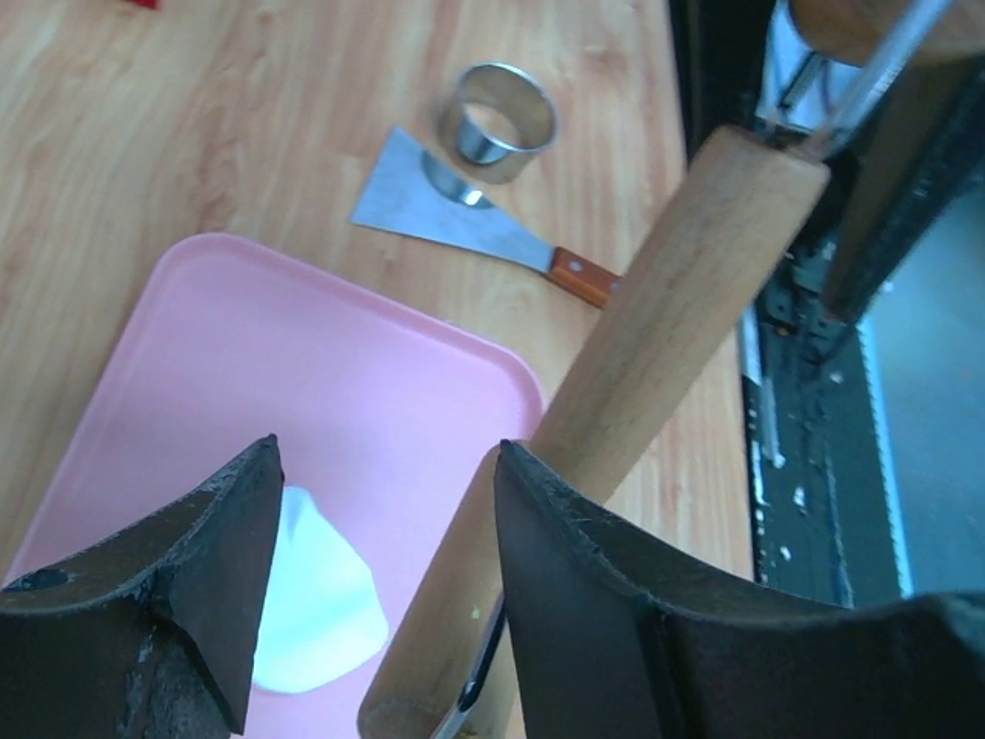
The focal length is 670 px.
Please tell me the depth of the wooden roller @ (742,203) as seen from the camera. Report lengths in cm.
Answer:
11.8 centimetres
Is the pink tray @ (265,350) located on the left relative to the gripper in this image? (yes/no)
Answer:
Yes
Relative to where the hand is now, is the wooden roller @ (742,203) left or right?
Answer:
Right
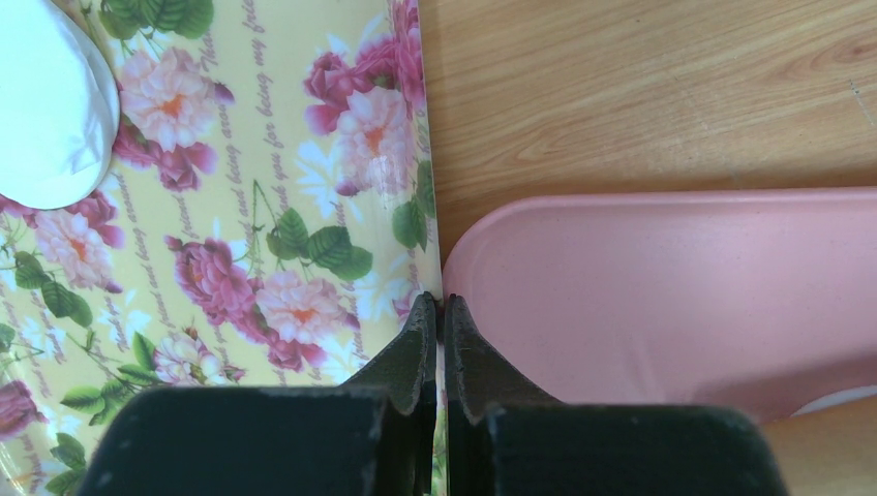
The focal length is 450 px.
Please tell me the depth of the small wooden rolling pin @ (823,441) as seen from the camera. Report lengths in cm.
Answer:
13.6 centimetres
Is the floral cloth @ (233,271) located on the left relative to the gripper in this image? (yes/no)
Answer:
Yes
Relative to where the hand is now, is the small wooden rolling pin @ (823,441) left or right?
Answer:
Right
